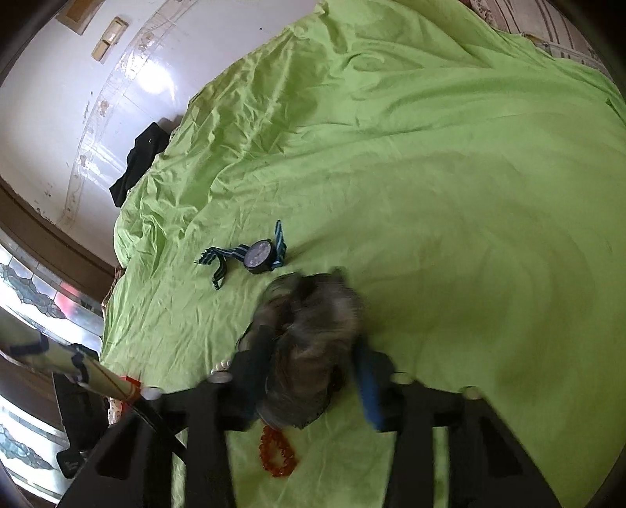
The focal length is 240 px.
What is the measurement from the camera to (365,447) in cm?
10.3

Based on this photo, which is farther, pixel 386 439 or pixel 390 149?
pixel 390 149

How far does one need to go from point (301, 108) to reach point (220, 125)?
0.148m

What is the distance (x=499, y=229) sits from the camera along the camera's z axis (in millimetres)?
109

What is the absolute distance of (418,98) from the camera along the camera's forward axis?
0.175 meters

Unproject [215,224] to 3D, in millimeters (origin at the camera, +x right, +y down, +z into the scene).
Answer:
(-155, -75, 373)

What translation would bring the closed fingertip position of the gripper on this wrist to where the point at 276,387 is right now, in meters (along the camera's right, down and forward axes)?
(-0.017, 0.019, -0.027)

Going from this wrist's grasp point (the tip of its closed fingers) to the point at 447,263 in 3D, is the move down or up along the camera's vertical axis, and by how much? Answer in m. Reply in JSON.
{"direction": "up", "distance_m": 0.040}

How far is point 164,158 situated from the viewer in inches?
16.45

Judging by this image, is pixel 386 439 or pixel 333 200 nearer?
pixel 386 439

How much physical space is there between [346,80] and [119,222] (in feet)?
2.337

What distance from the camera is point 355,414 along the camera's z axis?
0.118m

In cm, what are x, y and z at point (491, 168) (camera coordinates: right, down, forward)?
(13.4, -7.4, 12.6)

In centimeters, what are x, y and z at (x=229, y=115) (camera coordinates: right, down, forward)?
(-13.5, -26.3, 33.3)

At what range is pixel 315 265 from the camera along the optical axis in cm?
20.0

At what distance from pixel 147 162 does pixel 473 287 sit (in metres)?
0.778

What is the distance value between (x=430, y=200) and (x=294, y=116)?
0.264 meters

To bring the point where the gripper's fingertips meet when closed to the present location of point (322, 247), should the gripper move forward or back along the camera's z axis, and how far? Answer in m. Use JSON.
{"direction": "forward", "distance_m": 0.076}

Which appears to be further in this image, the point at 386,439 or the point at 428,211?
the point at 428,211

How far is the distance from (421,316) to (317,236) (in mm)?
123

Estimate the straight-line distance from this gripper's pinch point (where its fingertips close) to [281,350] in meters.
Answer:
0.030

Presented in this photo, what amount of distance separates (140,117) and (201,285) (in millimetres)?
707

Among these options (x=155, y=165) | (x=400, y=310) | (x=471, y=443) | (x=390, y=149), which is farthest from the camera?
(x=155, y=165)

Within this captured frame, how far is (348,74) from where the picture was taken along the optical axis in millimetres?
226

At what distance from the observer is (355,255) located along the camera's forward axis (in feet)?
0.579

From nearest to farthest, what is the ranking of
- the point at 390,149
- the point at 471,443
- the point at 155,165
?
the point at 471,443 → the point at 390,149 → the point at 155,165

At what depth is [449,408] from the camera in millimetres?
62
